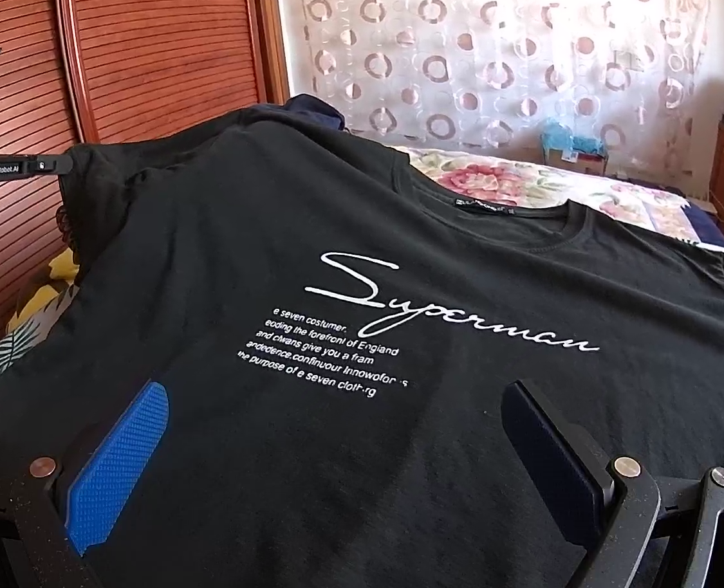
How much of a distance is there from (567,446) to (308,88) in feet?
7.770

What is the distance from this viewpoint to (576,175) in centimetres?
116.3

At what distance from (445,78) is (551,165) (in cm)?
67.9

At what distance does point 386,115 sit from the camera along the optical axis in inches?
78.36

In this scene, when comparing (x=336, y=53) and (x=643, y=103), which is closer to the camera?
(x=643, y=103)

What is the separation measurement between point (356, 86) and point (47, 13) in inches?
65.34

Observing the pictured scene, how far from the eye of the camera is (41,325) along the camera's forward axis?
33.7 cm

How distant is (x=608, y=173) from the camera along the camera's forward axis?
1595mm

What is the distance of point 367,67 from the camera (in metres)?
1.874

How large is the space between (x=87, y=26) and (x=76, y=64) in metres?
0.103

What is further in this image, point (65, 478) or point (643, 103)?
point (643, 103)

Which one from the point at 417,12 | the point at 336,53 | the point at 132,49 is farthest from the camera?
the point at 336,53

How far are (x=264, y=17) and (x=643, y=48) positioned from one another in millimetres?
1637

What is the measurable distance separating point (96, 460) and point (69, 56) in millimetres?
1026

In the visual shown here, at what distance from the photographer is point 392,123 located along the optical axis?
1.999 m

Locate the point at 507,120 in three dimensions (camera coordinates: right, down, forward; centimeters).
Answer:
(71.9, -82.7, 172.5)

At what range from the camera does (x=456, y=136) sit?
1886 millimetres

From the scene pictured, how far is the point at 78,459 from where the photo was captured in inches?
2.60

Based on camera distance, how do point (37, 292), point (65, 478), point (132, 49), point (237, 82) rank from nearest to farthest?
point (65, 478) < point (37, 292) < point (132, 49) < point (237, 82)

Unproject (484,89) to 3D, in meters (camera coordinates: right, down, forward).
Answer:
(0.609, -0.975, 1.687)

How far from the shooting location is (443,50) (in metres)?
1.660

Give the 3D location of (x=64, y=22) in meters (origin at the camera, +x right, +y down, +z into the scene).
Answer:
(-0.691, -0.629, 0.574)
